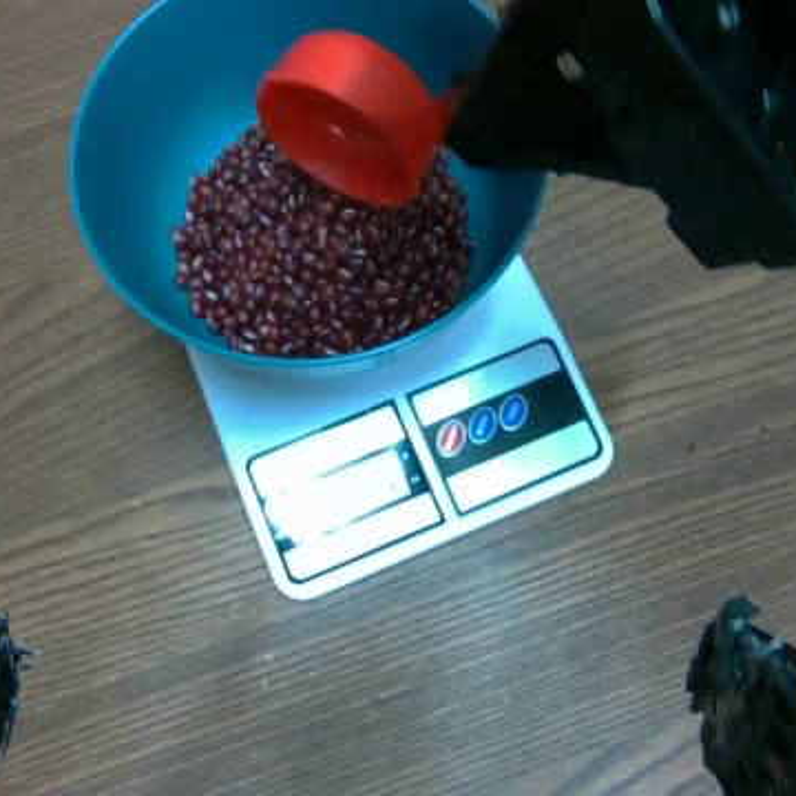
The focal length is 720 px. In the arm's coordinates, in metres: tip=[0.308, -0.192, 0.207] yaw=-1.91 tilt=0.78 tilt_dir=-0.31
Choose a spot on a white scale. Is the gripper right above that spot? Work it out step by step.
White scale: at (394, 449)
Going straight down, the gripper lands at: (374, 643)
Error right in the picture ≈ 0.009 m
Error up in the picture ≈ 0.077 m
Picture right, in the arm's axes = (cos(yaw), sin(yaw)) = (cos(-1.91), sin(-1.91)) = (-0.333, -0.943)
Picture up, in the arm's axes = (-sin(yaw), cos(yaw)) = (0.943, -0.333)
Move = error right × picture right + error up × picture up = 0.009 × (-0.333, -0.943) + 0.077 × (0.943, -0.333) = (0.070, -0.034) m
Target = tip + move = (0.308, -0.192) + (0.070, -0.034) = (0.378, -0.226) m
Distance to move = √(0.070² + (-0.034)²) = 0.078 m
Lined up (within 0.02 m)? 0.078 ≥ 0.02, so no
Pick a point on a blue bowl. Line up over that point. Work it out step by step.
Blue bowl: at (169, 100)
Going straight down, the gripper lands at: (374, 643)
Error right in the picture ≈ -0.084 m
Error up in the picture ≈ 0.208 m
Picture right, in the arm's axes = (cos(yaw), sin(yaw)) = (cos(-1.91), sin(-1.91)) = (-0.333, -0.943)
Picture up, in the arm's axes = (-sin(yaw), cos(yaw)) = (0.943, -0.333)
Move = error right × picture right + error up × picture up = -0.084 × (-0.333, -0.943) + 0.208 × (0.943, -0.333) = (0.224, 0.010) m
Target = tip + move = (0.308, -0.192) + (0.224, 0.010) = (0.532, -0.182) m
Distance to move = √(0.224² + 0.010²) = 0.224 m
Already lined up (within 0.02 m)? 0.224 ≥ 0.02, so no
